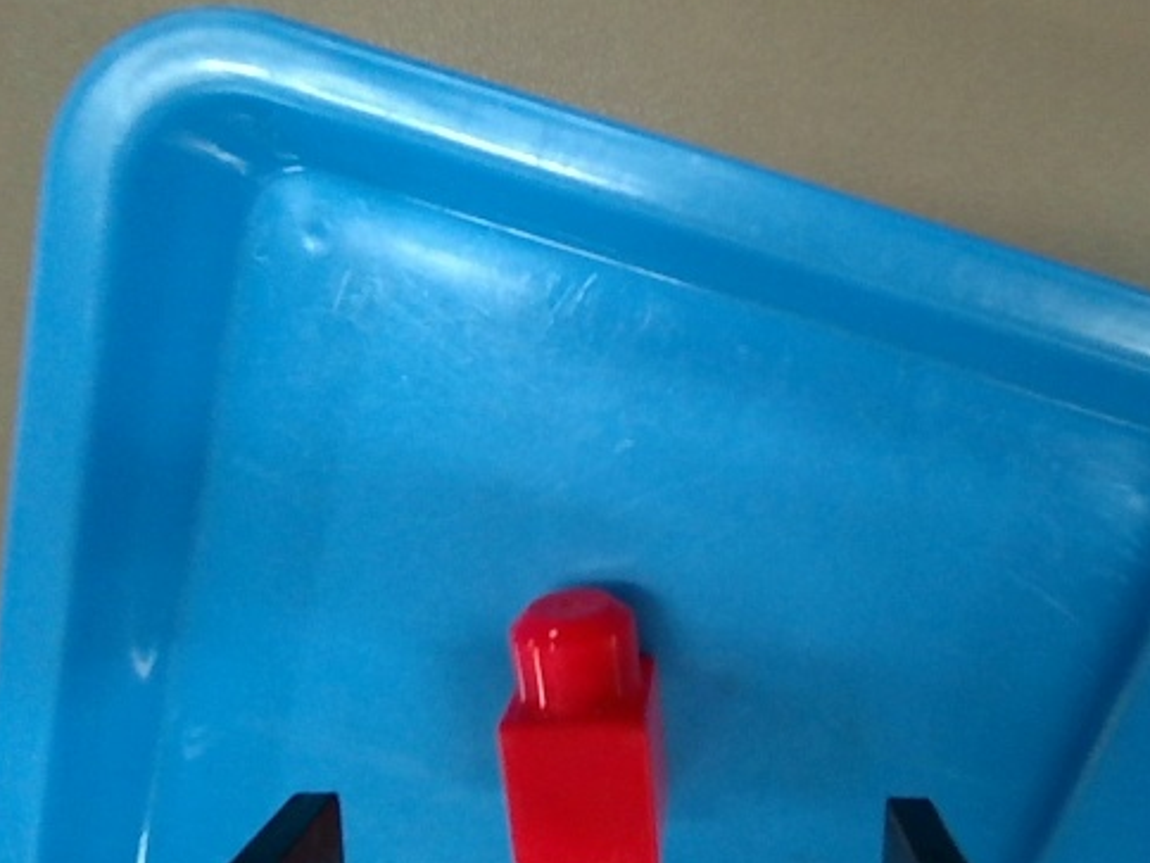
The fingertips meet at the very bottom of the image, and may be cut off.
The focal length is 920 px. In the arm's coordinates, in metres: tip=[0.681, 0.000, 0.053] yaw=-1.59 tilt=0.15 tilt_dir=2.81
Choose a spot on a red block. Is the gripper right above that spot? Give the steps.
Red block: pixel (580, 731)
Where the gripper would land: (623, 791)
Error right in the image ≈ -0.008 m
Error up in the image ≈ 0.014 m
Image right, in the arm's axes = (cos(yaw), sin(yaw)) = (cos(-1.59), sin(-1.59)) = (-0.019, -1.000)
Image up, in the arm's axes = (-sin(yaw), cos(yaw)) = (1.000, -0.019)
Move = error right × image right + error up × image up = -0.008 × (-0.019, -1.000) + 0.014 × (1.000, -0.019) = (0.014, 0.008) m
Goal = tip + move = (0.681, 0.000) + (0.014, 0.008) = (0.695, 0.008) m
Length of the move = √(0.014² + 0.008²) = 0.016 m
Lined up (within 0.02 m)? 0.016 < 0.02, so yes
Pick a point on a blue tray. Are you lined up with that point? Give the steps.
Blue tray: pixel (1020, 540)
Where the gripper would land: (623, 791)
Error right in the image ≈ 0.084 m
Error up in the image ≈ 0.044 m
Image right, in the arm's axes = (cos(yaw), sin(yaw)) = (cos(-1.59), sin(-1.59)) = (-0.019, -1.000)
Image up, in the arm's axes = (-sin(yaw), cos(yaw)) = (1.000, -0.019)
Move = error right × image right + error up × image up = 0.084 × (-0.019, -1.000) + 0.044 × (1.000, -0.019) = (0.042, -0.085) m
Goal = tip + move = (0.681, 0.000) + (0.042, -0.085) = (0.723, -0.085) m
Length of the move = √(0.042² + (-0.085)²) = 0.095 m
Lined up (within 0.02 m)? 0.095 ≥ 0.02, so no
